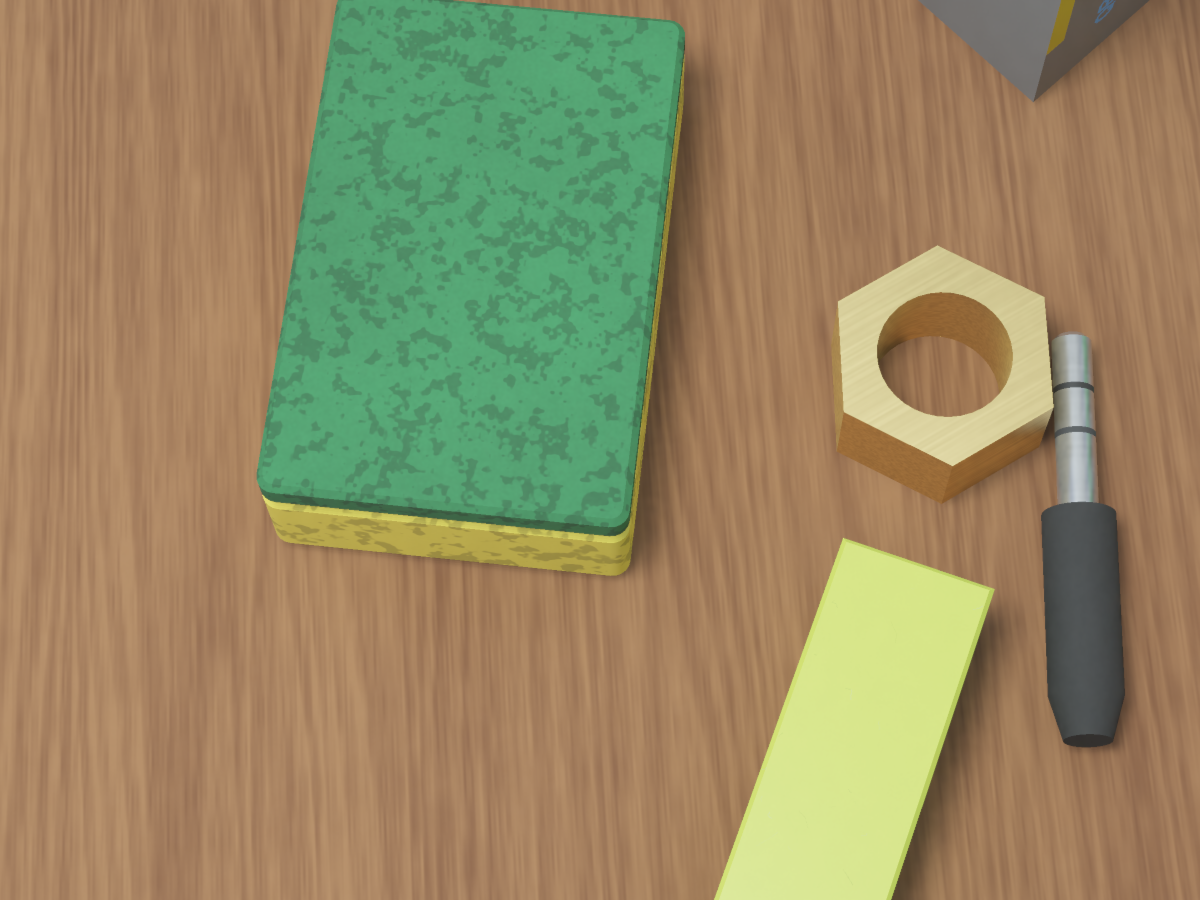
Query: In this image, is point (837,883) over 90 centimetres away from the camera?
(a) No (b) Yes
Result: a
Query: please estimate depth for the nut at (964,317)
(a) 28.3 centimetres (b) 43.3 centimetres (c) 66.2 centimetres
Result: b
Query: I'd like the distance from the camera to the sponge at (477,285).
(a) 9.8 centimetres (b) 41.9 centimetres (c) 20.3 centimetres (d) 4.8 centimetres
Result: b
